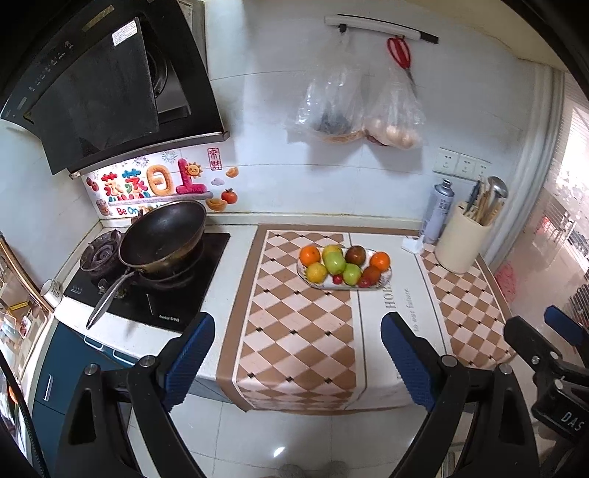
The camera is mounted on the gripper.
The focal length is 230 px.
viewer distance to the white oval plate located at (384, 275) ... 62 cm.
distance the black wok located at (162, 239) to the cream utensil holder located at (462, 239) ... 97 cm.
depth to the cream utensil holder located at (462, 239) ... 56 cm.
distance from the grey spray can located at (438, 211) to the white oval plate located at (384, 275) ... 31 cm.
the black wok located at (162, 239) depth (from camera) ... 67 cm.
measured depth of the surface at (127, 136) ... 39 cm.
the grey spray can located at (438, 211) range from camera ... 65 cm.
